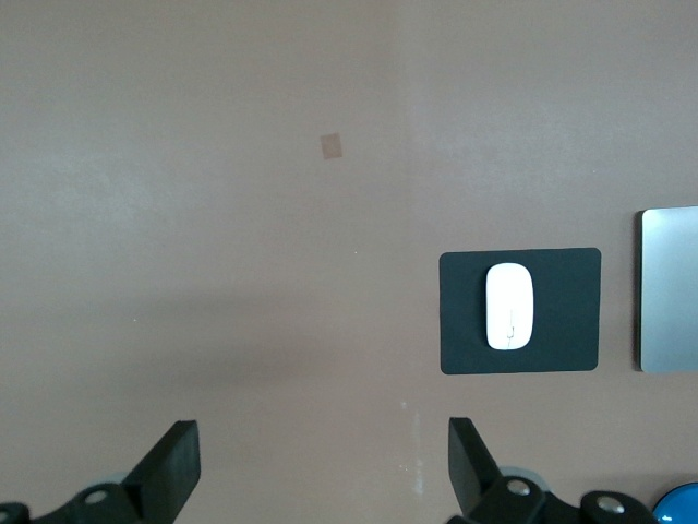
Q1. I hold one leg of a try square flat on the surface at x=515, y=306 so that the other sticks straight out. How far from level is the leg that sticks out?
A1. 88°

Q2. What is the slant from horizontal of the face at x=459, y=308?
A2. 0°

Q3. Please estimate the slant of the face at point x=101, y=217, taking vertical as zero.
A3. 90°

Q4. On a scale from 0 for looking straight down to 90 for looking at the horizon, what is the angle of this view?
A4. 7°

